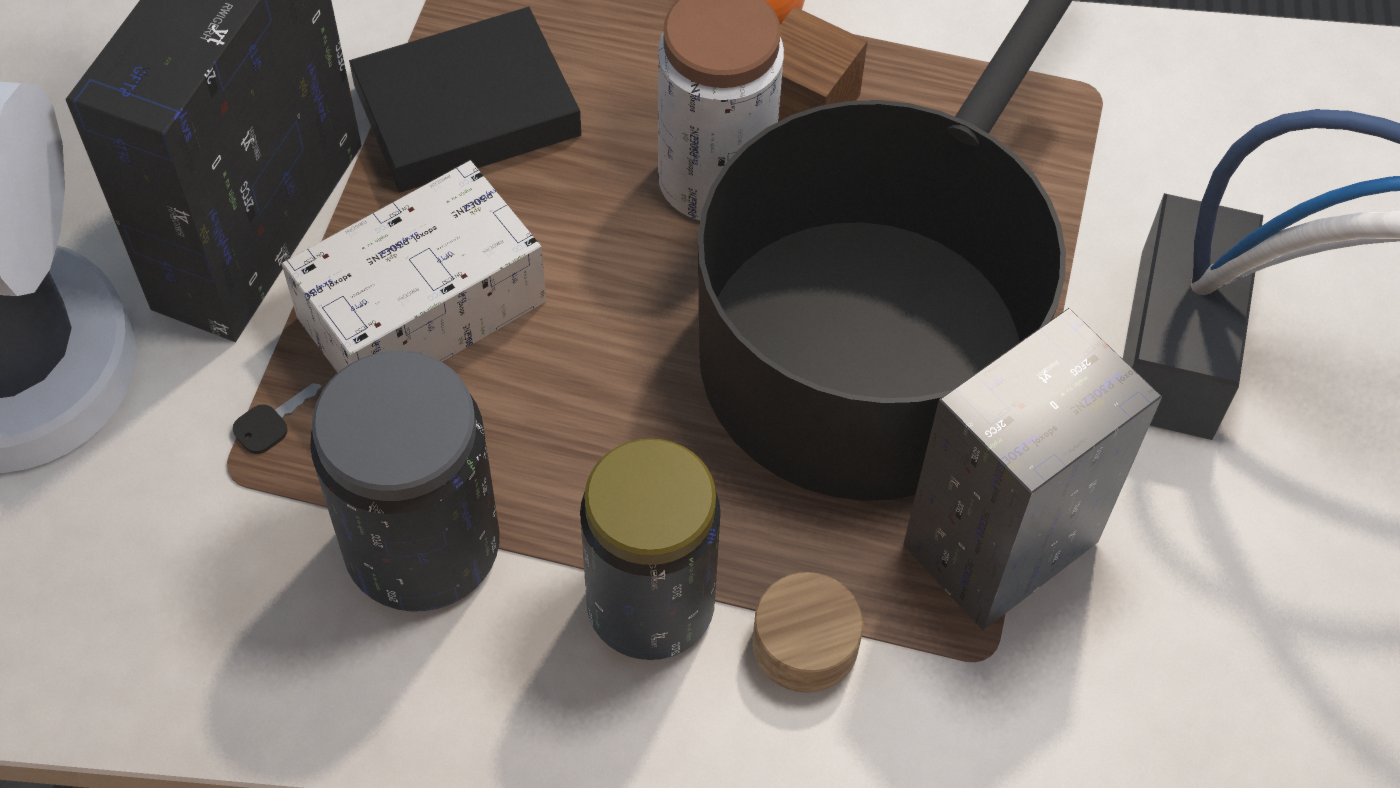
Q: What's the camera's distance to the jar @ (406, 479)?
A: 37.6 inches
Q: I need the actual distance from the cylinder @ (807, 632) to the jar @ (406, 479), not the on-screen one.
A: 9.2 inches
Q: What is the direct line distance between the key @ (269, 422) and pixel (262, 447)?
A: 0.7 inches
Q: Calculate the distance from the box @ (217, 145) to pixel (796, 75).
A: 14.1 inches
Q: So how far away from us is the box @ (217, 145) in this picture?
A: 41.3 inches
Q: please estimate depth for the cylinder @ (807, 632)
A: 40.9 inches
